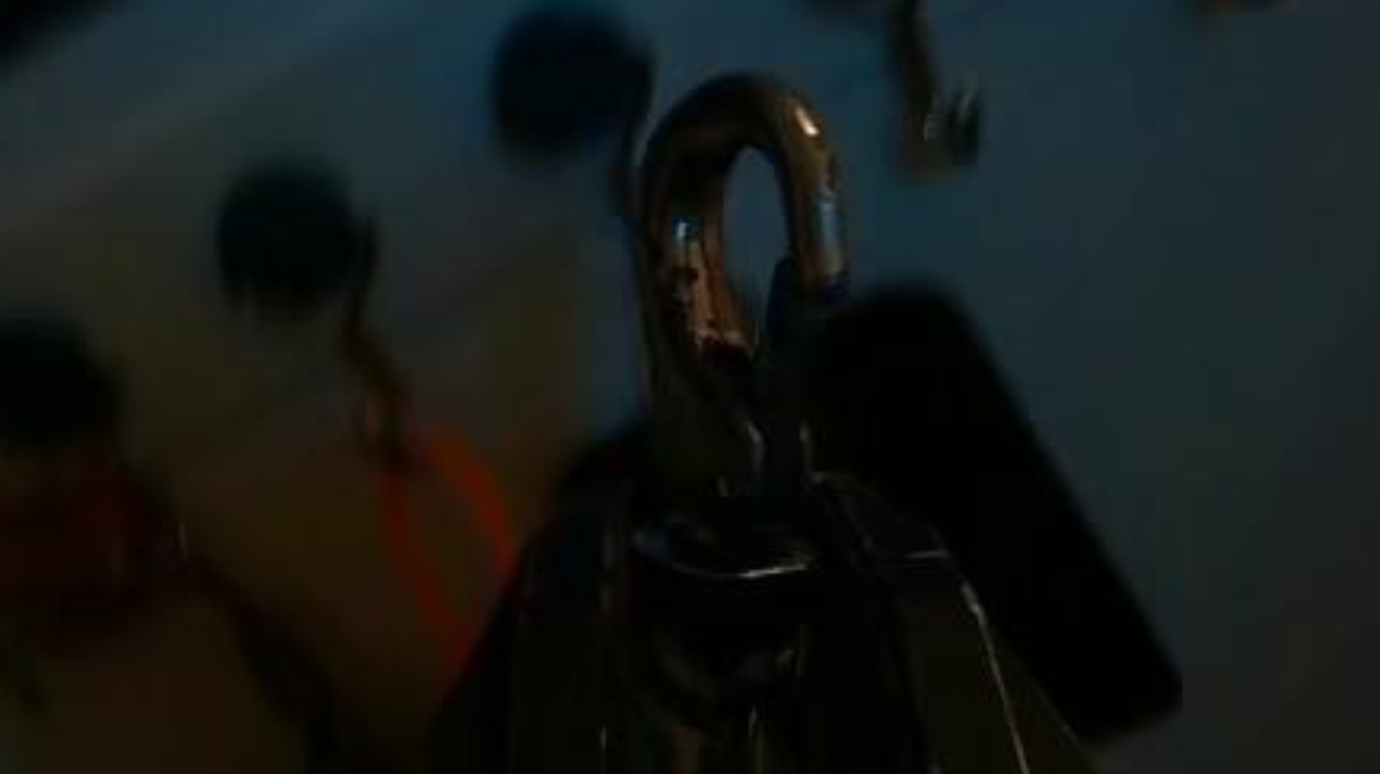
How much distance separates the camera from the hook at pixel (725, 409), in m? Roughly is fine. approximately 0.10 m
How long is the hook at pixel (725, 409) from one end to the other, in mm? approximately 34 mm
